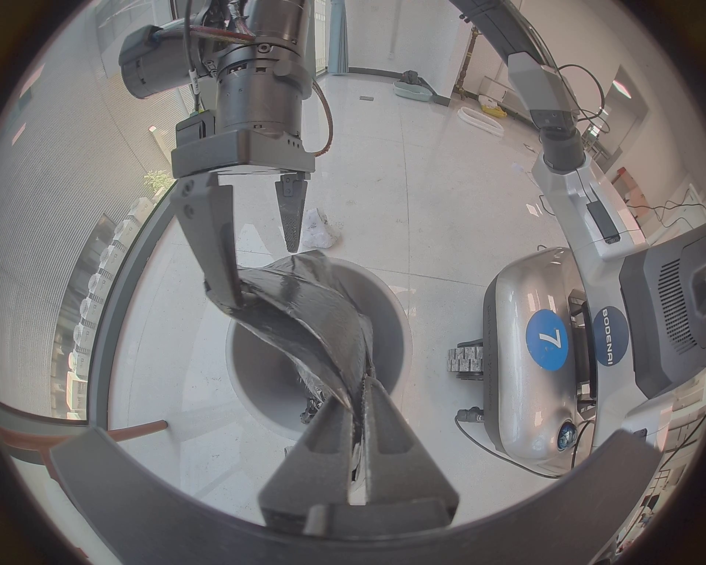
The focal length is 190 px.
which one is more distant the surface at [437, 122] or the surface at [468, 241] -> The surface at [437, 122]
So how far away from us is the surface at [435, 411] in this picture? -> 39 centimetres
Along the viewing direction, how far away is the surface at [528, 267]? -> 28 centimetres
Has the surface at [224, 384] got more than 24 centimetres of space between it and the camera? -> Yes
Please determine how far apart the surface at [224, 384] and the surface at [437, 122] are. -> 184 centimetres
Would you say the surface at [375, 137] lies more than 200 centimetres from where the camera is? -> No
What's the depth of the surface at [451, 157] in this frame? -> 84 centimetres
